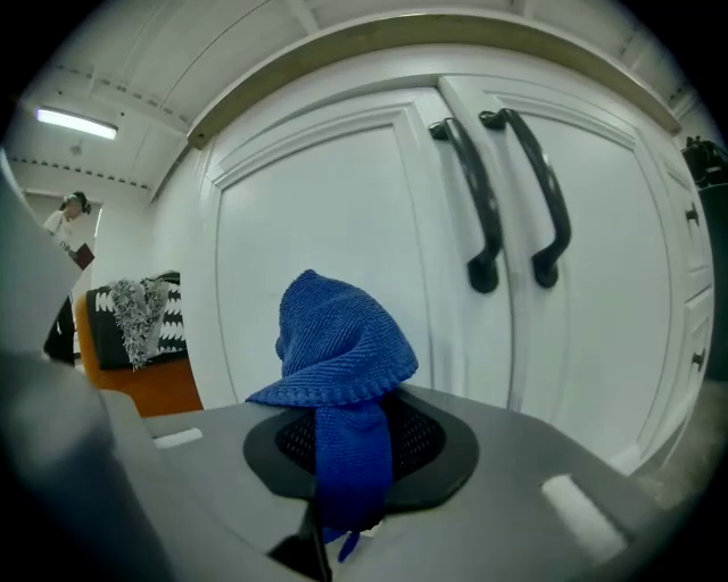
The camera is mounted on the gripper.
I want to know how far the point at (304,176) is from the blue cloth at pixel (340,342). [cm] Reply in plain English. Measured in 3D, the distance from the point at (304,176) to the blue cloth at pixel (340,342) is 12.4 cm.
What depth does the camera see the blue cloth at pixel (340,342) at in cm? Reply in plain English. From where the picture was taken, the blue cloth at pixel (340,342) is about 7.5 cm away.
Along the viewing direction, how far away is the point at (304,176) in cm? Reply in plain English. Measured from the camera, the point at (304,176) is 11.3 cm away.
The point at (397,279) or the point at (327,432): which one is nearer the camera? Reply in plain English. Looking at the point at (397,279) and the point at (327,432), the camera sits closer to the point at (327,432).
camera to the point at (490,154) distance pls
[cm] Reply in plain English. The estimated depth of the point at (490,154) from the camera is 7.4 cm.
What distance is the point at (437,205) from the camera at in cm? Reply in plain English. The picture puts the point at (437,205) at a depth of 8.8 cm.
